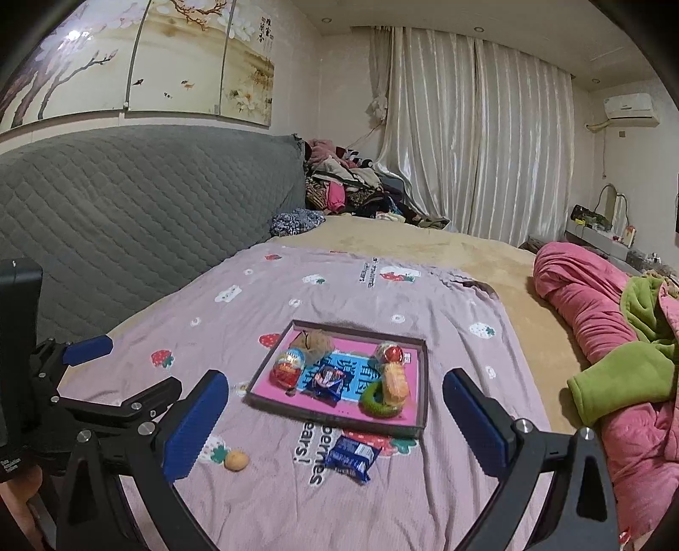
Input: Could you estimate how far the blue biscuit packet at (353,457) is from the camera? Reply in plain English.
Output: About 30.9 cm.
Input: So how far is the walnut at (236,461) from the red sweet at (389,353)? Reply in plain English.
Output: Around 32.6 cm, point to point.
Input: please estimate depth for the red sweet at (389,353)
Reply in plain English.
Output: Estimated at 47.4 cm.
Input: Under 30 cm from the camera, the dark snack packet at (327,379)? Reply YES or NO.
Output: NO.
Input: Tell me the distance from the camera to the wrapped cake at (396,379). Reply in plain English.
Output: About 41.4 cm from the camera.
Input: Is it more than 20 cm from the camera to the shallow tray at (423,382)? Reply YES or NO.
Output: YES.
Input: How much larger is the depth of the foil egg at (290,367) than that of the spot at pixel (298,455)? Reply in plain English.
Output: Roughly 11.5 cm farther from the camera.
